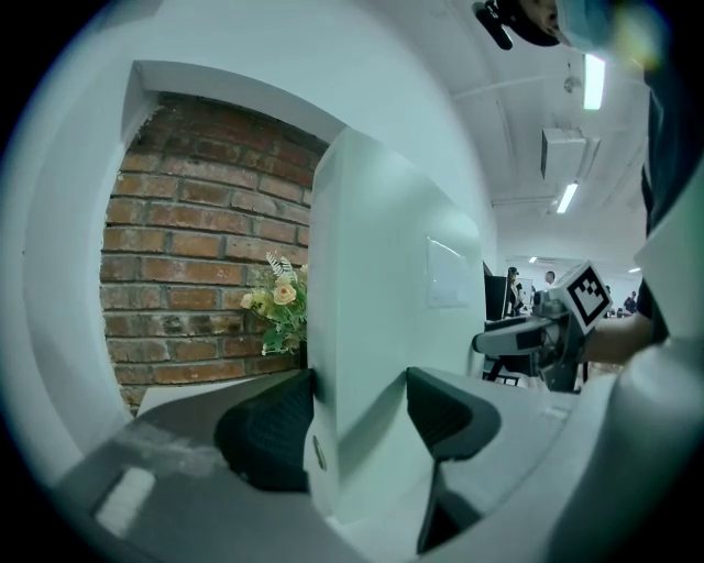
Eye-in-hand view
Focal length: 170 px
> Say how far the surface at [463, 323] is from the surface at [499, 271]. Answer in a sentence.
The direct distance between the surface at [463, 323] and the surface at [499, 271] works out to 4.803 metres.
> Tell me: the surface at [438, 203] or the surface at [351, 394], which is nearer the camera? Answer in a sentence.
Measured from the camera, the closer of the surface at [438, 203] and the surface at [351, 394] is the surface at [351, 394].
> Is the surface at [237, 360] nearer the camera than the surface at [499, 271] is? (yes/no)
Yes
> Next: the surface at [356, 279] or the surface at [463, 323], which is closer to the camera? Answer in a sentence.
Between the surface at [356, 279] and the surface at [463, 323], the one more in the foreground is the surface at [356, 279].
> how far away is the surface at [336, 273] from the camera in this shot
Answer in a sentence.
The range from the camera to the surface at [336, 273] is 0.069 metres.
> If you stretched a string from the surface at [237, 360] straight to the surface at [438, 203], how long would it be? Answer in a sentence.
The surface at [237, 360] and the surface at [438, 203] sit about 0.482 metres from each other.
